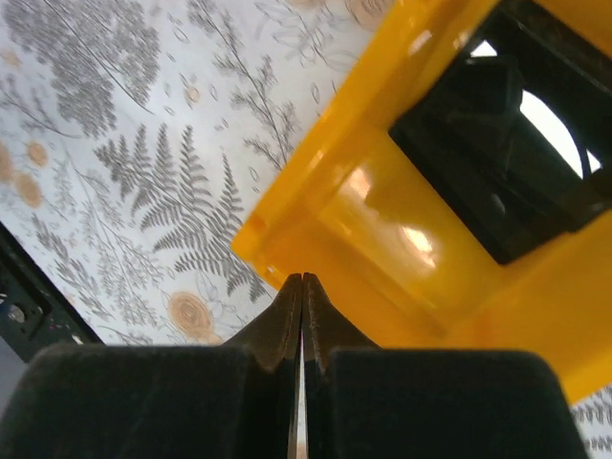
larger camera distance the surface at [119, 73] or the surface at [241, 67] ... The surface at [119, 73].
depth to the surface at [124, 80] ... 9.2 inches.
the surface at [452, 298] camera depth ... 7.7 inches.
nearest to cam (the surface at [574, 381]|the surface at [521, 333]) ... The surface at [574, 381].
